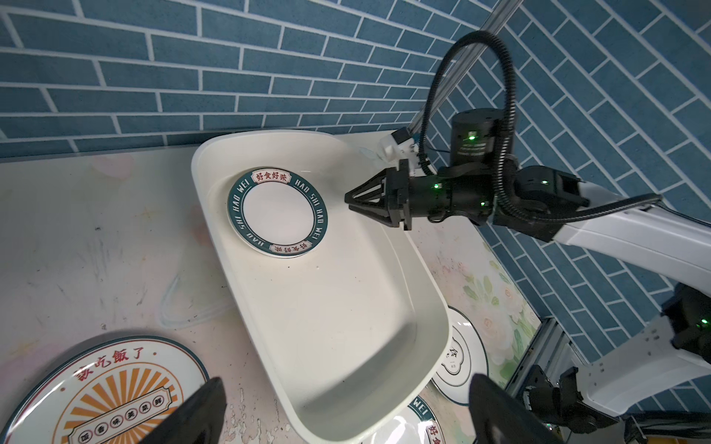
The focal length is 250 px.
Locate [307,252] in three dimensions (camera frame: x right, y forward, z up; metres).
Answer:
(-0.068, 0.442, -0.017)

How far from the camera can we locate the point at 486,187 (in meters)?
0.306

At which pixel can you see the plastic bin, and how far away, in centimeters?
[334, 308], 44.6 centimeters

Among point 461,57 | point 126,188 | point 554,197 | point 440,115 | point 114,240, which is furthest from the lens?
point 440,115

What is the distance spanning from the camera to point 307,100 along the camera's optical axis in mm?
561

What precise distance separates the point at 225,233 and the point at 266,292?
116mm

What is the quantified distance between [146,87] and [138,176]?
0.128 m

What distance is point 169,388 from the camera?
0.310m

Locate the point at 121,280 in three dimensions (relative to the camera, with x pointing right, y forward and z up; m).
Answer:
(-0.307, 0.341, -0.047)

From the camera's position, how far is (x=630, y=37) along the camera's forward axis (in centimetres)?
51.4

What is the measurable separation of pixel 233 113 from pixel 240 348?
0.410m

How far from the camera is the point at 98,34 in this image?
30.5cm

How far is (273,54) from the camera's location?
1.429 feet

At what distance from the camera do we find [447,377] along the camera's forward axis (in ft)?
1.624

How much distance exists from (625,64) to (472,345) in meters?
0.643

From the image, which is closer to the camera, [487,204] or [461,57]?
[487,204]

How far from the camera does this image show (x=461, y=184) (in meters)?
0.316

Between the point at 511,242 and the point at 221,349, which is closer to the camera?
the point at 221,349
